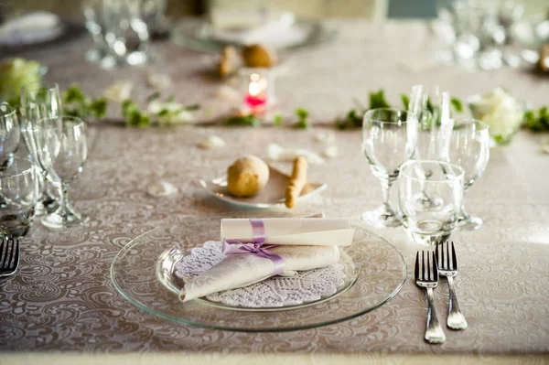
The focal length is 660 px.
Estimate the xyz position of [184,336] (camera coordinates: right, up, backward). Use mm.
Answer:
(-121, -206, -882)

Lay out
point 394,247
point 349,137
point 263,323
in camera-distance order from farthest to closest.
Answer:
point 349,137, point 394,247, point 263,323

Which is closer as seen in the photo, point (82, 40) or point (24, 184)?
point (24, 184)

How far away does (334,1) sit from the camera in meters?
3.50

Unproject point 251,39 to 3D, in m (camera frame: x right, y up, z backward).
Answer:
(-0.09, 0.54, -2.48)

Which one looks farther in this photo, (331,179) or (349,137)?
(349,137)

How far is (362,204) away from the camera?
1.35 m

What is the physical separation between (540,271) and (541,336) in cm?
21

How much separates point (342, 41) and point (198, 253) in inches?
71.9

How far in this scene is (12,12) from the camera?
8.75 ft

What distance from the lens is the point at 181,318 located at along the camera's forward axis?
89 centimetres

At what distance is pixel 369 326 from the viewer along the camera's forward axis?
91 cm

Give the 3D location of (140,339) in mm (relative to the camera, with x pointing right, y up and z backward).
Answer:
(-178, -209, -877)

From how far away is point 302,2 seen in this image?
343cm

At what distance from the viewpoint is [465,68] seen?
233 centimetres

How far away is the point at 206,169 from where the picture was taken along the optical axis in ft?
5.09

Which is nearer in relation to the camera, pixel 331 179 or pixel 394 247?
pixel 394 247

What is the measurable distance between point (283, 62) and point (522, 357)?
167cm

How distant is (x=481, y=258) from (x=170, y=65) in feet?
5.09

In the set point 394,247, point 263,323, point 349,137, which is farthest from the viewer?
point 349,137

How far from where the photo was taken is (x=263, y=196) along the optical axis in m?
1.36

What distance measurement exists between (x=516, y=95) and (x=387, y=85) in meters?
0.40

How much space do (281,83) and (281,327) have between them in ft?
4.72
